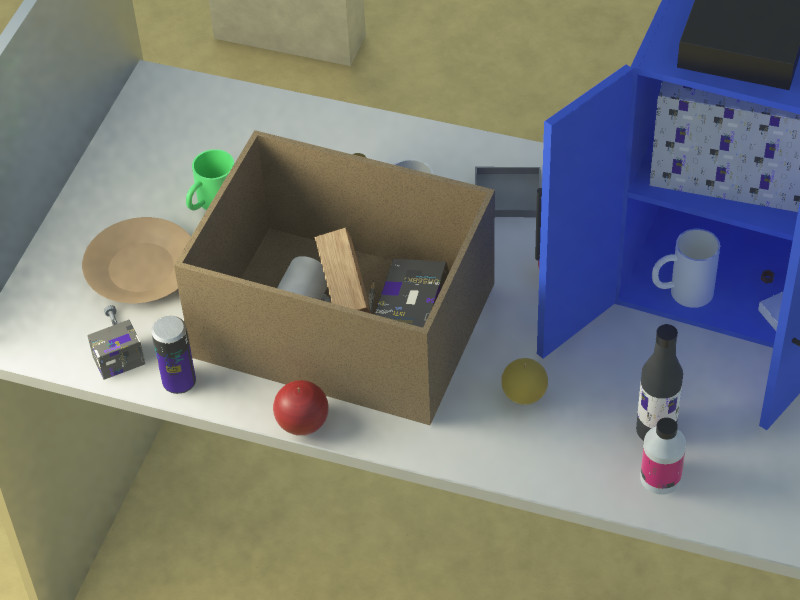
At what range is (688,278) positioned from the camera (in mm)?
2987

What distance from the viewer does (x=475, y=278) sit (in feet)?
9.701

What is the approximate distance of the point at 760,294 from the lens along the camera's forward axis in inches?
120.02

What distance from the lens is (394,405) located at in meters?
2.913

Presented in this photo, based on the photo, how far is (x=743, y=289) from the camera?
10.028 ft

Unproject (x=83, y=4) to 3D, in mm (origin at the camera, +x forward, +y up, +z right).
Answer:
(3184, 489, -524)

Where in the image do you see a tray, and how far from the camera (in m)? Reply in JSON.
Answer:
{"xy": [511, 189], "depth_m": 3.226}

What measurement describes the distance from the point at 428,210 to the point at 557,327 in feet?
0.895

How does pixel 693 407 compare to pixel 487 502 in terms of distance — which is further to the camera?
pixel 487 502

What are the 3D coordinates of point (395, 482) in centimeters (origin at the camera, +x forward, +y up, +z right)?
(390.5, -37.1, -0.9)

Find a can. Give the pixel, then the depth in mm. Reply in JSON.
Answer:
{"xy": [173, 354], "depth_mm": 2895}

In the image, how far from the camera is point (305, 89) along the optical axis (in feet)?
15.281

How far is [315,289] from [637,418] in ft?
1.779

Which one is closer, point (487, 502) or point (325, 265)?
point (325, 265)

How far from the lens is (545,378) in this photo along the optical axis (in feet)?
9.539

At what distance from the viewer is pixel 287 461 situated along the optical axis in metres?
3.947

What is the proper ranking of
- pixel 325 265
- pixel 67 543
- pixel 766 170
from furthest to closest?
1. pixel 67 543
2. pixel 325 265
3. pixel 766 170

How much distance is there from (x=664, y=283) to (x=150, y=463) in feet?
4.471

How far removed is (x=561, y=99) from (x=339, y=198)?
1646 millimetres
